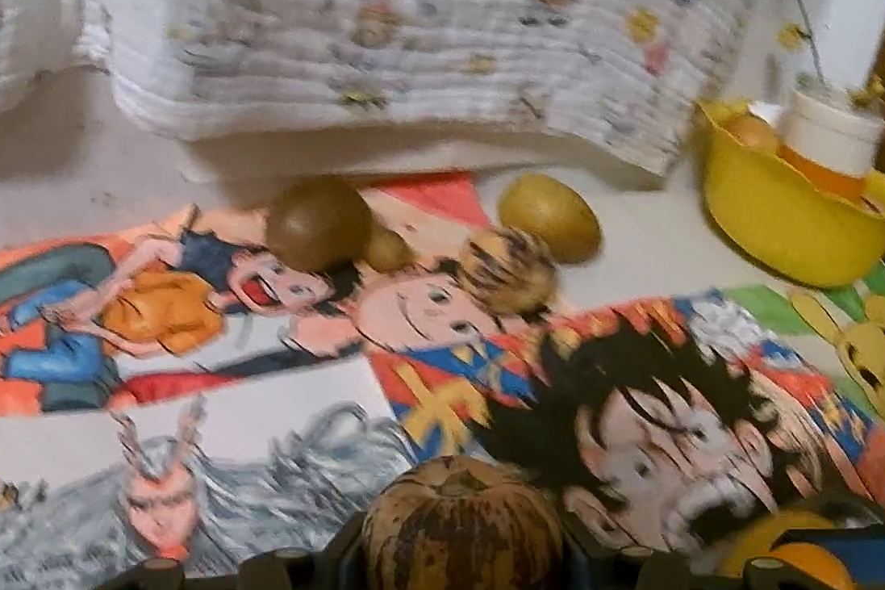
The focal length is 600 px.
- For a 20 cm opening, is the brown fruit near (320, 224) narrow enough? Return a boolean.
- true
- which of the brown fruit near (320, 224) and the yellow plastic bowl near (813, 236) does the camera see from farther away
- the yellow plastic bowl
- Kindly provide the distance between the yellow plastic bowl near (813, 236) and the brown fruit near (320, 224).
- approximately 35.5 cm
